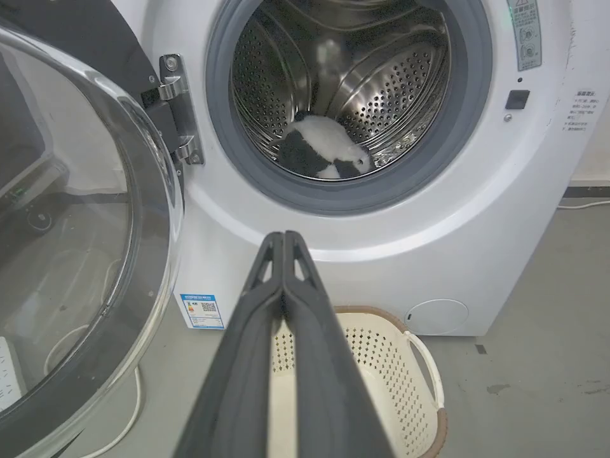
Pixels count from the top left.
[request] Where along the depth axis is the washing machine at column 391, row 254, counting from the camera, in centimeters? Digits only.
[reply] 50.5
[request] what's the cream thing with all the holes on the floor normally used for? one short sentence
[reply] It's normally used for holding or carrying laundry.
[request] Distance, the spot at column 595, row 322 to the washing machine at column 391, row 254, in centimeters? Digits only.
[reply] 55.2
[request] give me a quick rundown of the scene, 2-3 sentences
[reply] A white front-loading washing machine stands on a grey floor with its round door swung open to the left. A black and white plush toy is lying in the metal drum. A cream basket with holes sits on the floor in front, partly hidden behind the dark gripper fingers.
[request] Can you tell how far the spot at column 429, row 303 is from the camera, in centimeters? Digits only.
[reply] 57.5
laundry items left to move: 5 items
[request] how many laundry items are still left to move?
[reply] 5 items
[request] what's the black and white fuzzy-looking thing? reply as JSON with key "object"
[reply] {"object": "plush toy"}
